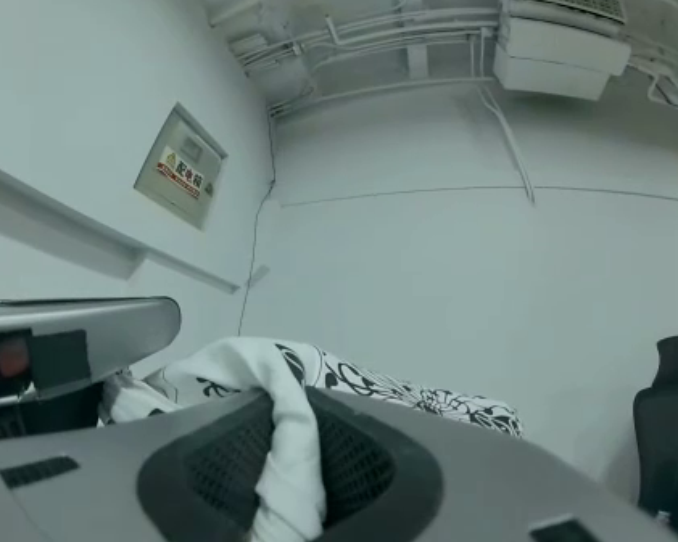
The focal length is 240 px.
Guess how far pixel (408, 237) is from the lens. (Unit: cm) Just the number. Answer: 129.7
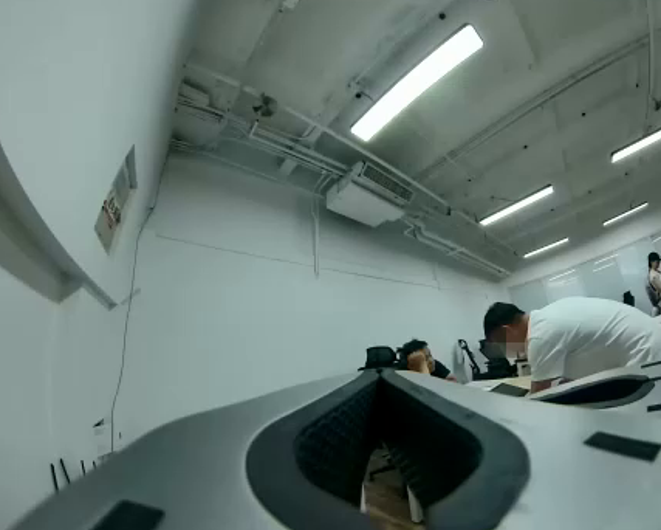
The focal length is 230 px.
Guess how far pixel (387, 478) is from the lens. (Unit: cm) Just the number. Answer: 141.8
